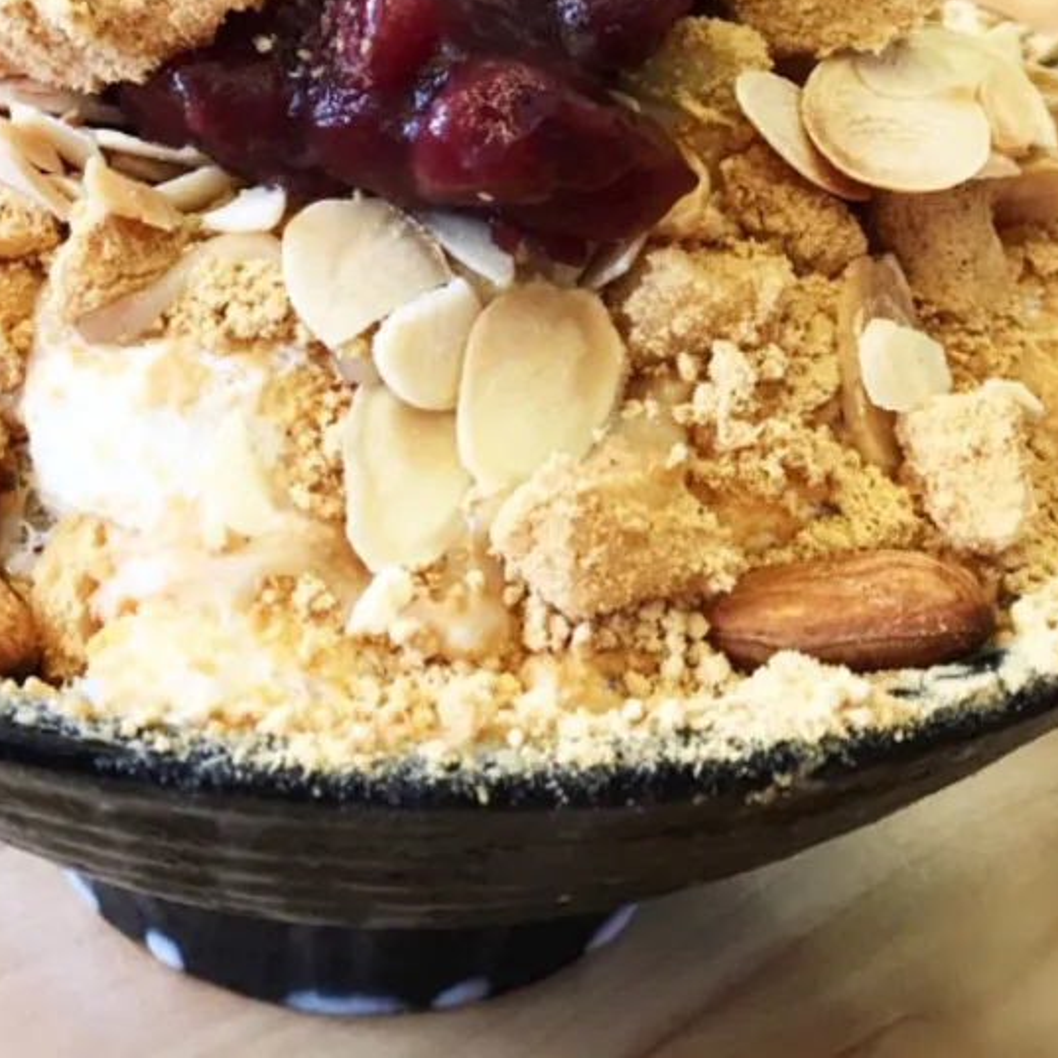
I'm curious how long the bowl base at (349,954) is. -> 5 cm.
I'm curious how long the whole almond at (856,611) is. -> 2 cm.
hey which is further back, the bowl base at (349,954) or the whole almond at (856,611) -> The bowl base.
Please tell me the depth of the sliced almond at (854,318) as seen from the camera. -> 27 cm.
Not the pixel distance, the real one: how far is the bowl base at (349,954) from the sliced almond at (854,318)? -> 8 cm.
